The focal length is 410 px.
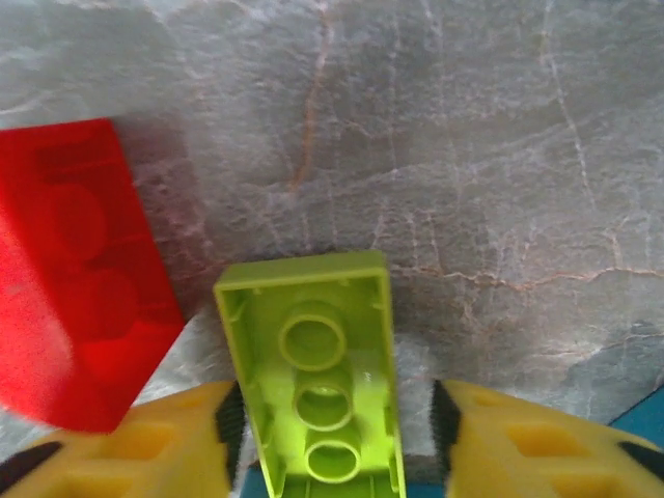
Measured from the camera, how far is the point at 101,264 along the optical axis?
6.9 centimetres

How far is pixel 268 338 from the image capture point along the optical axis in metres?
0.086

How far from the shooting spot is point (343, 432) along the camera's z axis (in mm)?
90

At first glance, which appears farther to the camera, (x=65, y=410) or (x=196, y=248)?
(x=196, y=248)

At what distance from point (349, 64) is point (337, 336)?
5.1cm

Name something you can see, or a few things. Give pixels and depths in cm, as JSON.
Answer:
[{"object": "upturned lime-green plastic brick", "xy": [310, 362], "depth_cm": 8.1}]

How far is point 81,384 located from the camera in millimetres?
62

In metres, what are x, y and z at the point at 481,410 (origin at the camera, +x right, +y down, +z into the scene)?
(0.027, 0.030, 0.074)

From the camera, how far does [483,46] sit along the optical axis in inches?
2.80

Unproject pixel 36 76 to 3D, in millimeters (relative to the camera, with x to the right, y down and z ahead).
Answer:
(-56, -32, 75)

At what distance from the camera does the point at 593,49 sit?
7.1cm

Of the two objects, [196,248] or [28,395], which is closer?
[28,395]

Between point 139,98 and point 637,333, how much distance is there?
0.117m

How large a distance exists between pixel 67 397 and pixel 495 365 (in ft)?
0.284

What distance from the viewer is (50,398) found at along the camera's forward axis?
6.3cm

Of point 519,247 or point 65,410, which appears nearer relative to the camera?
point 65,410

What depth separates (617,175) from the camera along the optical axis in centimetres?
7.9

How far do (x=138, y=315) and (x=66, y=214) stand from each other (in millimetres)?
23
